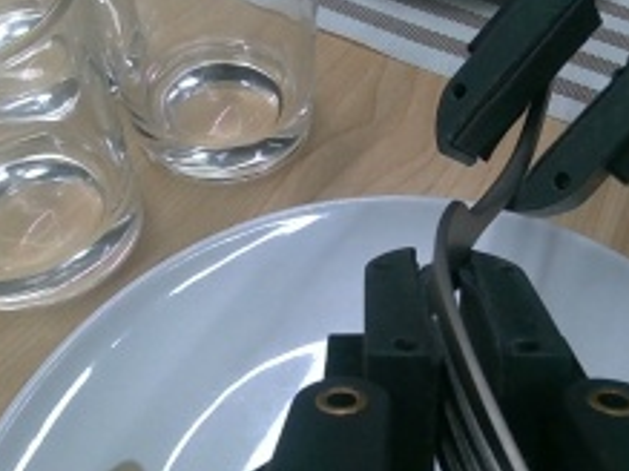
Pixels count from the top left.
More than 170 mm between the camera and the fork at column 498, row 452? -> Nope
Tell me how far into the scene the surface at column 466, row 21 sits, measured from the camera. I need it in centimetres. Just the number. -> 27.5
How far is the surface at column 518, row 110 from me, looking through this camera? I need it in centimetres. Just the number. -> 12.0
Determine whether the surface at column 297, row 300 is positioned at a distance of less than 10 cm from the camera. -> Nope
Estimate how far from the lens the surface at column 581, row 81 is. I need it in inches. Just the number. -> 9.9
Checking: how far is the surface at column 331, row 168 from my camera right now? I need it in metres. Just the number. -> 0.224
